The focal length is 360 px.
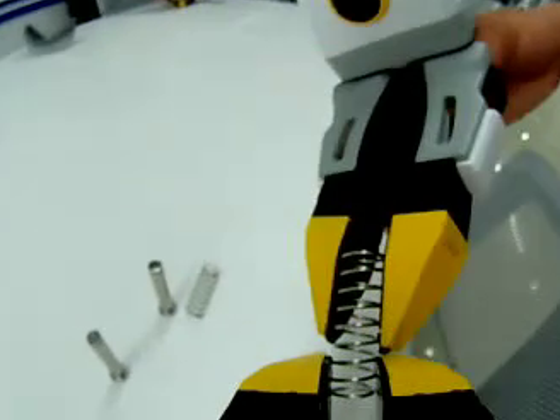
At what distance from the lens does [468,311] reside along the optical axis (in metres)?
0.30

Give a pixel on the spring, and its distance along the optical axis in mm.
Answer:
(352, 311), 121 mm

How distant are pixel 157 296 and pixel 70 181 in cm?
24.1

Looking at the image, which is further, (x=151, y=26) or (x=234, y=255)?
(x=151, y=26)

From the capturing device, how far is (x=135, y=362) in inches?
10.08

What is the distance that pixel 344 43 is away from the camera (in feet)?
0.51

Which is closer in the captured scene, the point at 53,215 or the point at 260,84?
the point at 53,215

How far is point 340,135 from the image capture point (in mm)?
165

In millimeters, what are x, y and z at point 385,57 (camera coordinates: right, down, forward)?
(48, -72, 155)

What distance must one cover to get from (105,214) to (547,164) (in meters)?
0.45

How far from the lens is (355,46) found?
0.15 m

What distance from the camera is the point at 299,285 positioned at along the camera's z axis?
330mm

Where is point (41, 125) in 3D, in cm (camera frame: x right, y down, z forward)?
(-41.7, -13.2, 51.3)

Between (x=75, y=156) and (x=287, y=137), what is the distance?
1.044 feet

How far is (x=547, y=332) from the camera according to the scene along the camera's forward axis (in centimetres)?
20.5

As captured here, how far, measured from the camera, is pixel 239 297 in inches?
12.40

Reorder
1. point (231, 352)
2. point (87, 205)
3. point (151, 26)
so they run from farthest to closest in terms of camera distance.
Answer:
point (151, 26), point (87, 205), point (231, 352)

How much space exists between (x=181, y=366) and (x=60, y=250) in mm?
185
